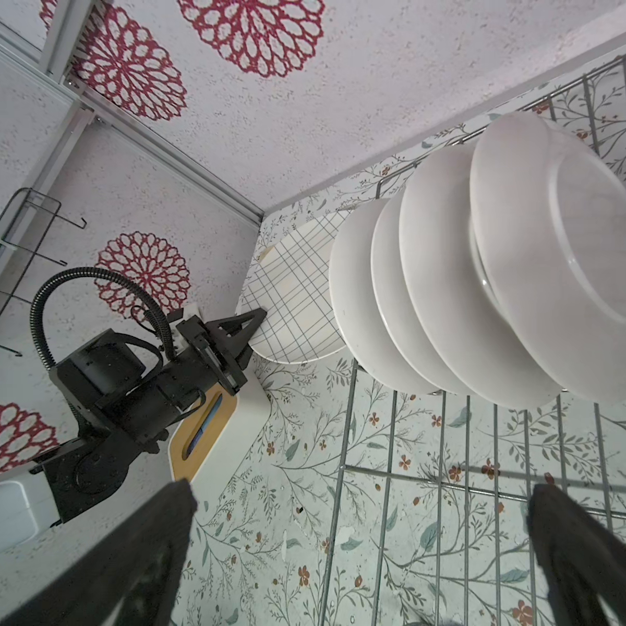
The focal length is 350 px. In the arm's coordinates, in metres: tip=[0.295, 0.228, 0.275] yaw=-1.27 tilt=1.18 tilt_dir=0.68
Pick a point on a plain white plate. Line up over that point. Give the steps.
Plain white plate: pixel (479, 348)
Where the gripper would land: (590, 525)
Gap right in the image ~ -0.004 m
Gap up in the image ~ 0.087 m
Image right, in the arm's axes = (cos(yaw), sin(yaw)) = (cos(-1.27), sin(-1.27)) = (0.296, -0.955)
Image up, in the arm's axes = (-sin(yaw), cos(yaw)) = (0.955, 0.296)
Move = gap right * image right + gap up * image up = -0.004 * (0.296, -0.955) + 0.087 * (0.955, 0.296) = (0.082, 0.030) m
Target = tip + move = (0.295, 0.228) + (0.082, 0.030) = (0.377, 0.258) m
Distance to move = sqrt(0.082**2 + 0.030**2) = 0.087 m
Lined up already (within 0.02 m)? 0.087 >= 0.02, so no
